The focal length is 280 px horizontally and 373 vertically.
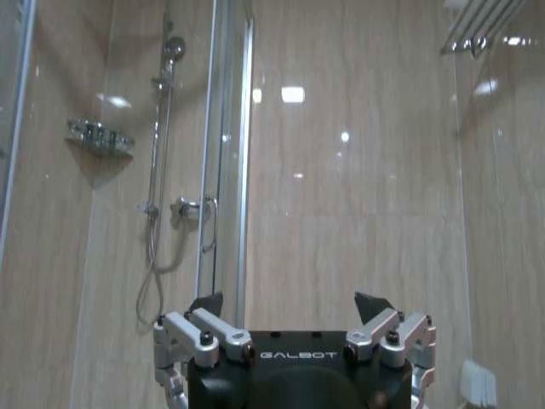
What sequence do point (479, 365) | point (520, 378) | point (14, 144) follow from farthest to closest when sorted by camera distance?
point (479, 365), point (520, 378), point (14, 144)

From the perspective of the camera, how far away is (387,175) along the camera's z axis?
1.426 meters

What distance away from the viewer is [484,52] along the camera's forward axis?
1210 mm

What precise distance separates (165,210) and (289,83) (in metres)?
0.863

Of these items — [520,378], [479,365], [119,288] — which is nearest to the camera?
[520,378]

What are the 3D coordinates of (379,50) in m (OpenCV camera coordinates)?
(0.573, -0.642, 1.516)

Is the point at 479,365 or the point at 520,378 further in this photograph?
the point at 479,365

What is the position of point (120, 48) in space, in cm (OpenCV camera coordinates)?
(-93.3, -71.5, 166.0)

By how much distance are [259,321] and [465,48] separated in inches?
51.81

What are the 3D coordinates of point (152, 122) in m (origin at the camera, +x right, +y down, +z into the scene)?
(-0.700, -0.362, 1.580)

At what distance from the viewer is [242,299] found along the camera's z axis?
4.535ft

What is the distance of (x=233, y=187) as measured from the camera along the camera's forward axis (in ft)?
4.461

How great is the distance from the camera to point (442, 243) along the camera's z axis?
134.9cm

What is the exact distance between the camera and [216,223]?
1.044 m

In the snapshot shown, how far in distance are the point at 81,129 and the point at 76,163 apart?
13.7 centimetres

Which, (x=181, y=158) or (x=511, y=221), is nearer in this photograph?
(x=511, y=221)

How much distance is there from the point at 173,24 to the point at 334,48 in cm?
95.6

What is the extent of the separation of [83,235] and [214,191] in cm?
91.7

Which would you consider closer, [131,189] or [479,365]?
[479,365]

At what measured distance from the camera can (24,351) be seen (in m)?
1.179

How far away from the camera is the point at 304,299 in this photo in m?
1.371

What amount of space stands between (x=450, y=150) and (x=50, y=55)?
198.7 cm

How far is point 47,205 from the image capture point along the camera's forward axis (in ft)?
4.192
